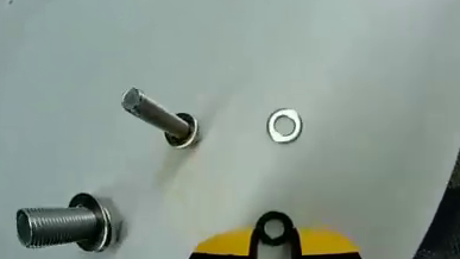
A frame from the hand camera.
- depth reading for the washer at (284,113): 14.3 centimetres
